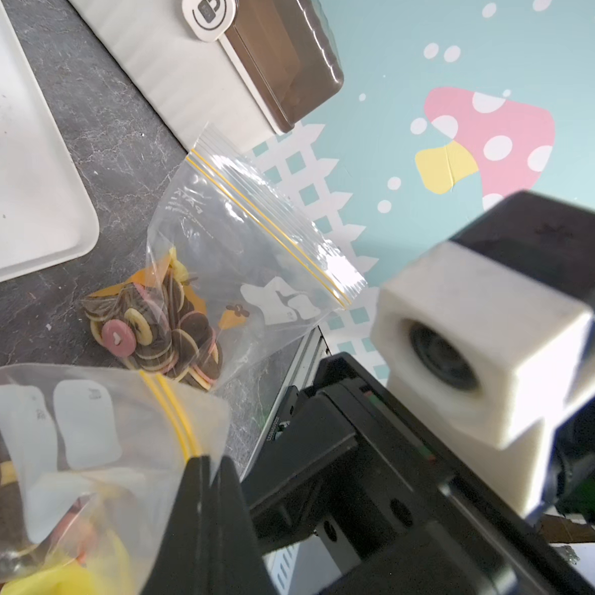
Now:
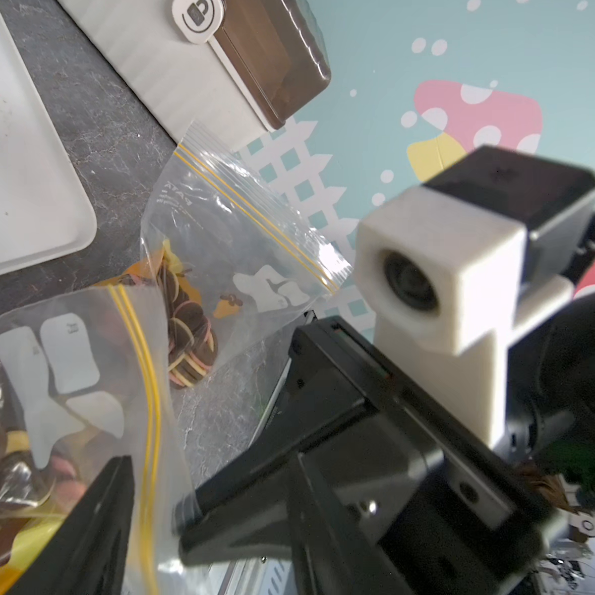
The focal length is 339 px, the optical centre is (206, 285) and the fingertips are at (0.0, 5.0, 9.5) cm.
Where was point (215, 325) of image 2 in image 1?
[220, 337]
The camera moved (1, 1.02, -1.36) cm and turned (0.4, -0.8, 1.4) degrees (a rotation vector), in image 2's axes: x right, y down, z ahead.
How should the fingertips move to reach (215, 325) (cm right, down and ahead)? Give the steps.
Match in image 1: (220, 337)
Lens distortion: small, but non-square pixels can throw off triangulation
Estimated depth ≈ 33.4 cm
Right of the camera = (x − centre x) × depth ÷ focal length = (215 − 206) × 33.4 ÷ 339 = 0.9 cm
Down from the camera = (y − centre y) × depth ÷ focal length = (325 − 285) × 33.4 ÷ 339 = 3.9 cm
Offset = (right, down, depth) − fingertips = (0.9, 3.9, 33.4) − (0.0, 5.0, 9.5) = (0.9, -1.1, 23.9) cm
Between the fingers? no
